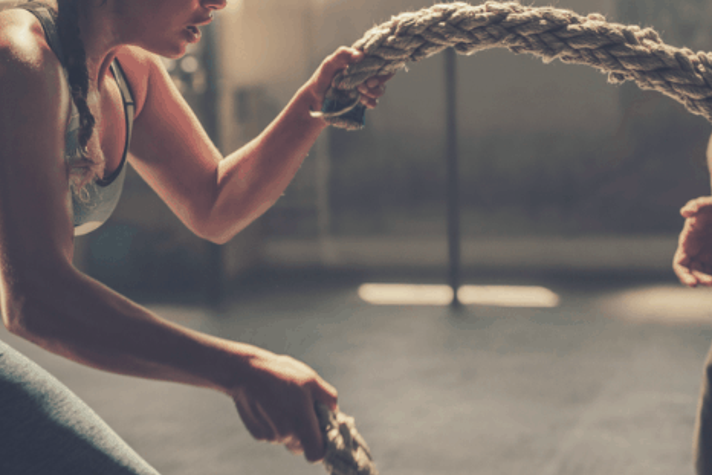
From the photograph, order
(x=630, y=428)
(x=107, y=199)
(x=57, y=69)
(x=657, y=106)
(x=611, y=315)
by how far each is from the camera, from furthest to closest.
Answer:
1. (x=657, y=106)
2. (x=611, y=315)
3. (x=630, y=428)
4. (x=107, y=199)
5. (x=57, y=69)

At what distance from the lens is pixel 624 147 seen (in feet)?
21.6

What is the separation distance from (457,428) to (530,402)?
42 cm

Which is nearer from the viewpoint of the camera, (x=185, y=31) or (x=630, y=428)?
(x=185, y=31)

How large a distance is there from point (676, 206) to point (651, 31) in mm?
5898

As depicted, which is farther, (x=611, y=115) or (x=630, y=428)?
(x=611, y=115)

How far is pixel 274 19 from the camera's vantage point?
6.58 metres

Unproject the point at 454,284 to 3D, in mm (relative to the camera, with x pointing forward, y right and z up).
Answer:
(5669, 503, -241)

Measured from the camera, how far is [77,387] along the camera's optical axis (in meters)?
4.05

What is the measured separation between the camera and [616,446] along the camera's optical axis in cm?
327

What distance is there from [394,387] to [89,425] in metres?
2.85

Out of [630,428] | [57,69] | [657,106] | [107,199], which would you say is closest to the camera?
[57,69]

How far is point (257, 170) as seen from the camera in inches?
47.3

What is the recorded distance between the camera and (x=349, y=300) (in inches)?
239

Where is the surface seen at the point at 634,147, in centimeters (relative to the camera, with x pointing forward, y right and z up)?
(656, 164, 54)

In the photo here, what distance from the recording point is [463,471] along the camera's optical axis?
306 cm

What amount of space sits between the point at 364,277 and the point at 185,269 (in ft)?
4.24

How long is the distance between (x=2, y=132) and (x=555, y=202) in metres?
6.07

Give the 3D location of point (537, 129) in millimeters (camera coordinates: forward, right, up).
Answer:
(6734, 1103, 664)

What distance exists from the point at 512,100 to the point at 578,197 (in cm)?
71

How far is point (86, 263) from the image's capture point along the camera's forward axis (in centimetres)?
620

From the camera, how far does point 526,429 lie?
3.46 metres

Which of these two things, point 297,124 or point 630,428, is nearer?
point 297,124
